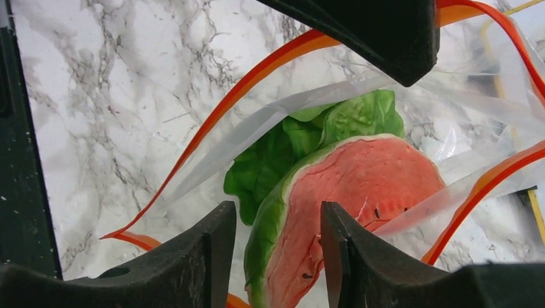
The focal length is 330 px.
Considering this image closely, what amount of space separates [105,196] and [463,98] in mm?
428

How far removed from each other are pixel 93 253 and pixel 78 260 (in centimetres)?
1.4

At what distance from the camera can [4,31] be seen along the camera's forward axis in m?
0.384

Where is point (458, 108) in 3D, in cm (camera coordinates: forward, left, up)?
(40.1, -23.2, 5.7)

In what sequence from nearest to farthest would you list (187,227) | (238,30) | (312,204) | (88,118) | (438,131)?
1. (312,204)
2. (187,227)
3. (88,118)
4. (438,131)
5. (238,30)

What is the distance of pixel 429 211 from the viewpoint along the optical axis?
186mm

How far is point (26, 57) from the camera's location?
0.378 meters

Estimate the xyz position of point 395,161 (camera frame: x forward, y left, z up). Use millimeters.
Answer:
(187, -71, -4)

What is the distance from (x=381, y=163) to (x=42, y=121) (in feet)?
1.133

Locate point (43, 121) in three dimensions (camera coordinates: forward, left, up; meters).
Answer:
(0.355, 0.235, 0.033)

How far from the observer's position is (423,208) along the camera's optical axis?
0.185m

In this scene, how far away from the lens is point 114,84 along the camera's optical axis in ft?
1.233

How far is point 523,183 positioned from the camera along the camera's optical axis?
34.4 cm

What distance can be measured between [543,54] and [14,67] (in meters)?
0.586

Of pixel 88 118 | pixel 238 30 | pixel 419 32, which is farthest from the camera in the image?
pixel 238 30

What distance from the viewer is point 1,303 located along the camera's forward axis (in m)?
0.035

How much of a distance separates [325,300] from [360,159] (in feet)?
0.641

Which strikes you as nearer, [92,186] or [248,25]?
[92,186]

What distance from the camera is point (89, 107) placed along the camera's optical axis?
36.4 cm

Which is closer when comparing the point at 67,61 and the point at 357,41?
the point at 357,41

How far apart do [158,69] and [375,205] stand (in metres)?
0.305

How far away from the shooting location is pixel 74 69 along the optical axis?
1.240ft

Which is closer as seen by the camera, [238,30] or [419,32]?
[419,32]
